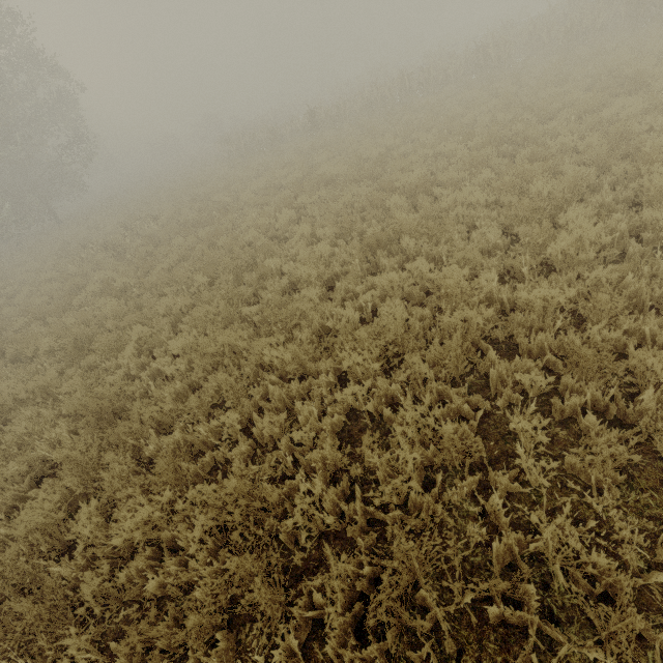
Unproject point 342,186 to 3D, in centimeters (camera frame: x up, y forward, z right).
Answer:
(474, 1088, 36)

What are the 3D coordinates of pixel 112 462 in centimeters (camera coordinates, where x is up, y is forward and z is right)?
(-177, 448, -296)

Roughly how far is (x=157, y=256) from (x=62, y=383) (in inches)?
233

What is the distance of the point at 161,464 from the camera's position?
384 centimetres

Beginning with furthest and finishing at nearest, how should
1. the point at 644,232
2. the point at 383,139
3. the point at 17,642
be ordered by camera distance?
the point at 383,139, the point at 644,232, the point at 17,642

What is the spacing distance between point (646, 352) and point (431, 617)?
306 cm

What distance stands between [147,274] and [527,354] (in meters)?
10.7

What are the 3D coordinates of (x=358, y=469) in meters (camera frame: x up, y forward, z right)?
(-1.49, 3.57, 0.30)

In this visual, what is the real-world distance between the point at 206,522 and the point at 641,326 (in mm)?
5137

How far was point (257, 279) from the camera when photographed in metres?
7.75

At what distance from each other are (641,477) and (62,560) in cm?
583

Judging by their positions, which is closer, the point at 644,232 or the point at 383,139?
the point at 644,232

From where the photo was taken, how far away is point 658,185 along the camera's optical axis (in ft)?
16.0

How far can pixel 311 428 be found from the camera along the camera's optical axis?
169 inches

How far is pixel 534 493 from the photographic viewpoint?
9.86ft

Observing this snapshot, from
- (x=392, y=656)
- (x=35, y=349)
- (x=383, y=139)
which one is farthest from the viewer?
(x=383, y=139)

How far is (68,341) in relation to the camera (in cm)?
785

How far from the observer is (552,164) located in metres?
7.48

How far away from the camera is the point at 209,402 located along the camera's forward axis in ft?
16.6

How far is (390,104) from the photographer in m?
20.3

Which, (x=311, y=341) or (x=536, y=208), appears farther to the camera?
(x=536, y=208)

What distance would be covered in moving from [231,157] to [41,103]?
12880 mm

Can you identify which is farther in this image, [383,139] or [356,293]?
[383,139]
